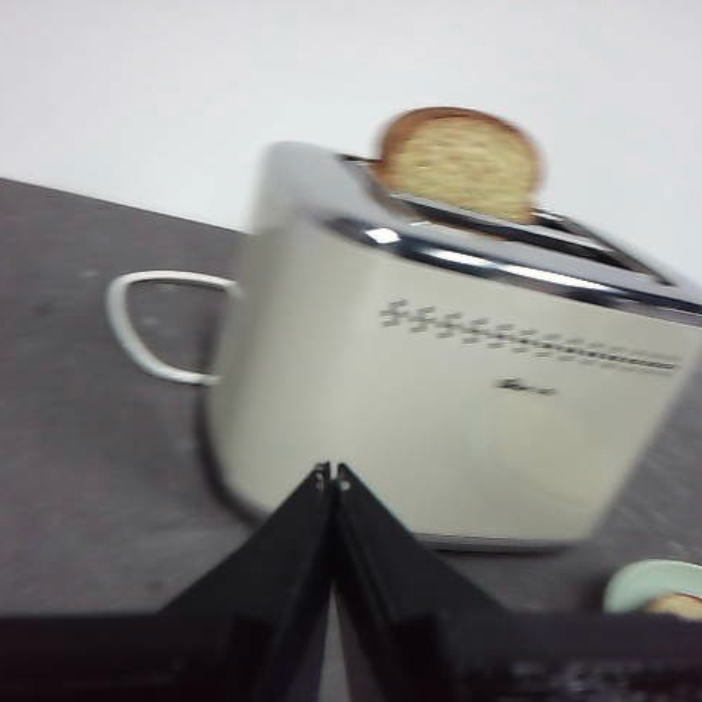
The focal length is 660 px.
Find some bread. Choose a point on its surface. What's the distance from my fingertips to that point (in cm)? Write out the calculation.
Where the fingertips would meet: pixel (331, 485), depth ≈ 13.3 cm
Bread: pixel (458, 157), depth ≈ 37.3 cm
Ahead = object depth − fingertip depth = 37.3 − 13.3 = 24.0 cm
Right of the fingertips ≈ 7.1 cm
Down from the fingertips ≈ -13.6 cm
Total distance = √(ahead² + right² + down²) = √(24.0² + 7.1² + (-13.6)²) = 28.5 cm
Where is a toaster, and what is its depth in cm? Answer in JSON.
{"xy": [493, 366], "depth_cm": 31.4}
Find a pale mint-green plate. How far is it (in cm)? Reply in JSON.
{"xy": [644, 581], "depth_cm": 40.1}
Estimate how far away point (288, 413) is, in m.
0.317
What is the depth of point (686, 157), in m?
0.895
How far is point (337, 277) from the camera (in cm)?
28.3
